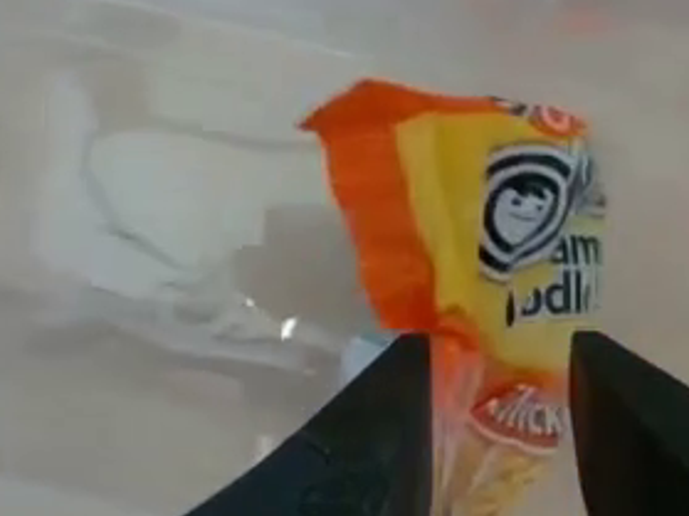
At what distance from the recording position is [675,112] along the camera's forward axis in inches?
8.31

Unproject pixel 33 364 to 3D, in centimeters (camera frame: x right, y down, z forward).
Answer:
(-8.7, 3.0, 23.8)

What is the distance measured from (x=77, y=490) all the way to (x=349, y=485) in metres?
0.197

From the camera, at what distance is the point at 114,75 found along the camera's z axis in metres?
0.226

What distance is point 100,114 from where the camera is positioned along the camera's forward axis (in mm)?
228

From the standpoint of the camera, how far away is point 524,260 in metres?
0.117

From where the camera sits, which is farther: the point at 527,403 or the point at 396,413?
the point at 527,403

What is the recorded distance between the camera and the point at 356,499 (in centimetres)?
6.3

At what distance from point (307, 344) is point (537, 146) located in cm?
12.6

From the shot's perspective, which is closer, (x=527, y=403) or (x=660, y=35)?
(x=527, y=403)

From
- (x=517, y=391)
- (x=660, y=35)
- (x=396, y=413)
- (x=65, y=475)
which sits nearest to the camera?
(x=396, y=413)

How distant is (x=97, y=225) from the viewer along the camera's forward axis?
23.2 centimetres

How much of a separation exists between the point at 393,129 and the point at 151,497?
0.528 ft

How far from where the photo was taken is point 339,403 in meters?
0.083

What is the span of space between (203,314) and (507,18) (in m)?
0.118

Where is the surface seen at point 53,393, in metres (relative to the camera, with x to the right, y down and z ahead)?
(-0.082, 0.038, 0.238)

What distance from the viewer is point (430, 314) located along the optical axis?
119 millimetres

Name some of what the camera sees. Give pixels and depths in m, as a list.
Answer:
- orange packet [485, 309]: 0.118 m
